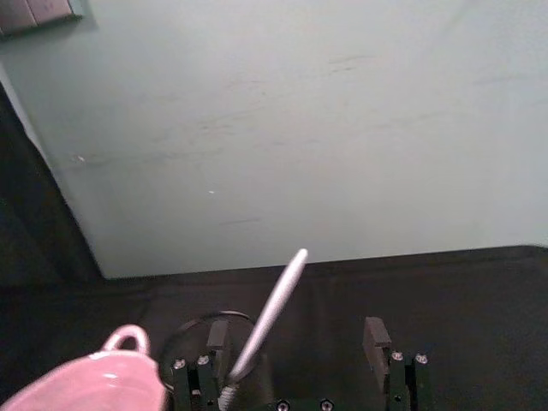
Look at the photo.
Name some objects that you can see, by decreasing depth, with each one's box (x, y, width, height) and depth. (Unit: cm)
1. pink bowl: [0, 325, 165, 86], 34.8 cm
2. white stick: [229, 249, 79, 132], 24.0 cm

